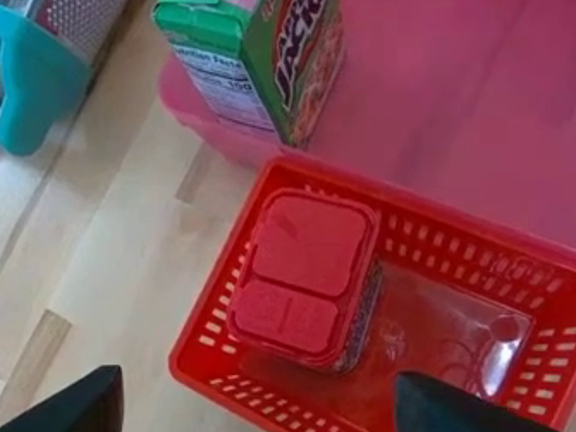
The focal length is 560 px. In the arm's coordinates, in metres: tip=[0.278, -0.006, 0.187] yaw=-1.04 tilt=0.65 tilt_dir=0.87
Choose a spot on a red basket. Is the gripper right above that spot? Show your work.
Red basket: pixel (325, 410)
Spot straight below the gripper: (315, 420)
Error right in the image ≈ 0.004 m
Error up in the image ≈ 0.006 m
Image right, in the arm's axes = (cos(yaw), sin(yaw)) = (cos(-1.04), sin(-1.04)) = (0.506, -0.862)
Image up, in the arm's axes = (-sin(yaw), cos(yaw)) = (0.862, 0.506)
Move = error right × image right + error up × image up = 0.004 × (0.506, -0.862) + 0.006 × (0.862, 0.506) = (0.007, 0.000) m
New position = tip + move = (0.278, -0.006) + (0.007, 0.000) = (0.285, -0.006) m
Distance to move = √(0.007² + 0.000²) = 0.007 m
Lined up (within 0.02 m)? 0.007 < 0.02, so yes
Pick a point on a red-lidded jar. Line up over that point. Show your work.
Red-lidded jar: pixel (310, 274)
Spot straight below the gripper: (315, 420)
Error right in the image ≈ 0.005 m
Error up in the image ≈ 0.052 m
Image right, in the arm's axes = (cos(yaw), sin(yaw)) = (cos(-1.04), sin(-1.04)) = (0.506, -0.862)
Image up, in the arm's axes = (-sin(yaw), cos(yaw)) = (0.862, 0.506)
Move = error right × image right + error up × image up = 0.005 × (0.506, -0.862) + 0.052 × (0.862, 0.506) = (0.047, 0.022) m
New position = tip + move = (0.278, -0.006) + (0.047, 0.022) = (0.325, 0.016) m
Distance to move = √(0.047² + 0.022²) = 0.052 m
Lined up to begin with (within 0.02 m)? 0.052 ≥ 0.02, so no
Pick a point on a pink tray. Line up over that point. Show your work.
Pink tray: pixel (542, 98)
Spot straight below the gripper: (315, 420)
Error right in the image ≈ 0.121 m
Error up in the image ≈ 0.157 m
Image right, in the arm's axes = (cos(yaw), sin(yaw)) = (cos(-1.04), sin(-1.04)) = (0.506, -0.862)
Image up, in the arm's axes = (-sin(yaw), cos(yaw)) = (0.862, 0.506)
Move = error right × image right + error up × image up = 0.121 × (0.506, -0.862) + 0.157 × (0.862, 0.506) = (0.197, -0.025) m
New position = tip + move = (0.278, -0.006) + (0.197, -0.025) = (0.475, -0.031) m
Distance to move = √(0.197² + (-0.025)²) = 0.199 m
Lined up to begin with (within 0.02 m)? 0.199 ≥ 0.02, so no
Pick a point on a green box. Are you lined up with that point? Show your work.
Green box: pixel (257, 45)
Spot straight below the gripper: (315, 420)
Error right in the image ≈ -0.010 m
Error up in the image ≈ 0.141 m
Image right, in the arm's axes = (cos(yaw), sin(yaw)) = (cos(-1.04), sin(-1.04)) = (0.506, -0.862)
Image up, in the arm's axes = (-sin(yaw), cos(yaw)) = (0.862, 0.506)
Move = error right × image right + error up × image up = -0.010 × (0.506, -0.862) + 0.141 × (0.862, 0.506) = (0.116, 0.080) m
New position = tip + move = (0.278, -0.006) + (0.116, 0.080) = (0.394, 0.074) m
Distance to move = √(0.116² + 0.080²) = 0.141 m
Lined up (within 0.02 m)? 0.141 ≥ 0.02, so no
